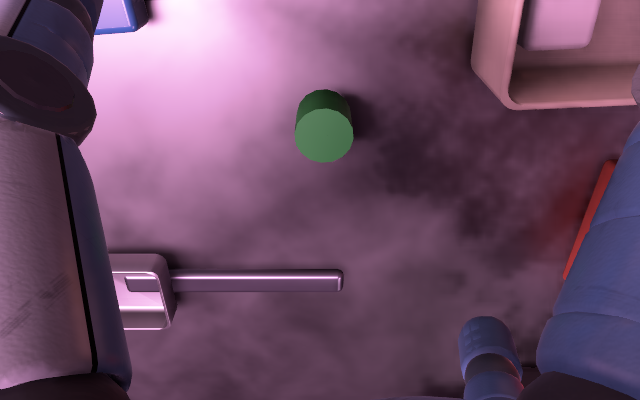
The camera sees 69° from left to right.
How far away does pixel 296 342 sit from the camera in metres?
0.312

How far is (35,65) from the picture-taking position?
7.5 centimetres

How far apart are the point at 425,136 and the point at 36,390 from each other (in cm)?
20.6

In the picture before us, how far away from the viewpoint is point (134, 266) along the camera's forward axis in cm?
25.3

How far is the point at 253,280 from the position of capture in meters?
0.271

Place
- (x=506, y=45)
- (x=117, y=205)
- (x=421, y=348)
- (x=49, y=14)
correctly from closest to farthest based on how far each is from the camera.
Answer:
(x=49, y=14)
(x=506, y=45)
(x=117, y=205)
(x=421, y=348)

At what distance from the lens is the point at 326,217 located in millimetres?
257

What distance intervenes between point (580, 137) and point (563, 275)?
0.292 feet

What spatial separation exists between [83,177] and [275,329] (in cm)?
25.2

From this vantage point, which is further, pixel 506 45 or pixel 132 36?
pixel 132 36

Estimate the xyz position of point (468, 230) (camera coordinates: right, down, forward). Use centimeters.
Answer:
(8.3, 1.7, 26.1)

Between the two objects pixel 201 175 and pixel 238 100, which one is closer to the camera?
pixel 238 100

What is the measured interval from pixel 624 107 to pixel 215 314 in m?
0.254

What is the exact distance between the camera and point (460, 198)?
0.250 meters

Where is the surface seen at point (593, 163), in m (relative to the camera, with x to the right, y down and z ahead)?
(0.140, -0.019, 0.238)

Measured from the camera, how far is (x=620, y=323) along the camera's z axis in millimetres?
49

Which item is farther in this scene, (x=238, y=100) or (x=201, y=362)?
(x=201, y=362)

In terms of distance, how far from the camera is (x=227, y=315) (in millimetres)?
298

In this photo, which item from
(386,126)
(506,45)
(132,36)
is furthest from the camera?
(386,126)

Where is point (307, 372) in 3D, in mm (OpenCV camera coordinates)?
(-9, 122, 329)

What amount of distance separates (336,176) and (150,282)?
5.01 inches

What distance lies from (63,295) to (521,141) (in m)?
0.224

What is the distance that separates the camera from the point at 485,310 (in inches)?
11.63
